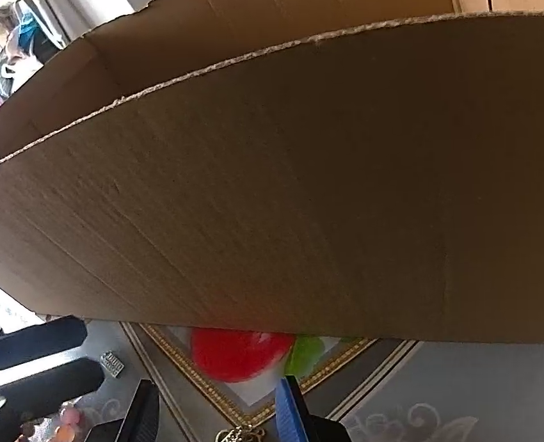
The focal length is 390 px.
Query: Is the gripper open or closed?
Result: It is open.
Query: Out of point x=175, y=66 and the cardboard box located at x=304, y=182, which one is the farther away?
Result: Point x=175, y=66.
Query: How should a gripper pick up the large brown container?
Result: Pinch one of its thin upright walls at the top edge, gently enough not to crush the cardboard.
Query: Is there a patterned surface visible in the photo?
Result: Yes, the surface has printed shapes and decorative lines on it.
